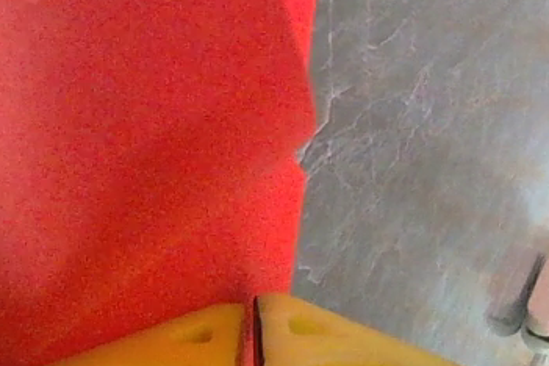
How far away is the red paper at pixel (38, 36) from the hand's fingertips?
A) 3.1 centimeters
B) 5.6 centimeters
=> B
